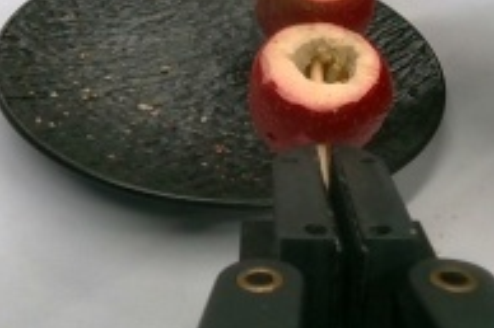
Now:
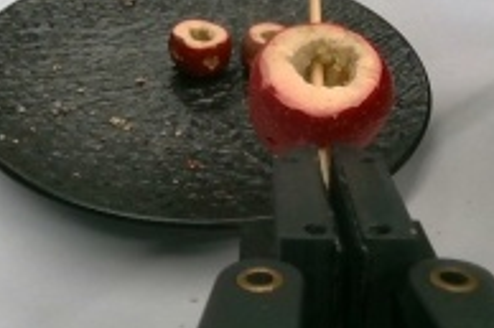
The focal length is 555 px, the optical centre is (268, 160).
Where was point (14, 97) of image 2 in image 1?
[45, 83]
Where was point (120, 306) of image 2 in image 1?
[156, 281]
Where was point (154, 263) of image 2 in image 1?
[185, 241]
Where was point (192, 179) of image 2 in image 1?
[220, 162]
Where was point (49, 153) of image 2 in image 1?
[83, 136]
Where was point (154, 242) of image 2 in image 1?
[184, 222]
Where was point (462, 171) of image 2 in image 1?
[474, 159]
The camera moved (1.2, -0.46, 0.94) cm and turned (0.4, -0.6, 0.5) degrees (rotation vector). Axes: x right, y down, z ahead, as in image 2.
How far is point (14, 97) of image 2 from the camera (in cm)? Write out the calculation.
In image 1: (45, 83)
Lens distortion: small
Without the rotation = (45, 83) rotated by (-0.4, 0.6, -0.5) degrees = (51, 89)
Shift in x = 51 − 14 = 37 px
Pixels from centre = 51 − 268 = -217 px
Depth = (focal length × move right − pixels from centre × move ahead) / shift = (555 × 1.2 − (-217) × 0.94) / 37 = (666 − (-203.98)) / 37 = 869.98 / 37 = 23.5 cm
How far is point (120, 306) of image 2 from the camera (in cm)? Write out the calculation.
In image 1: (156, 281)
Lens distortion: small
Without the rotation = (156, 281) rotated by (-0.4, 0.6, -0.5) degrees = (163, 286)
Shift in x = 163 − 120 = 43 px
Pixels from centre = 163 − 268 = -105 px
Depth = (focal length × move right − pixels from centre × move ahead) / shift = (555 × 1.2 − (-105) × 0.94) / 43 = (666 − (-98.7)) / 43 = 764.7 / 43 = 17.8 cm
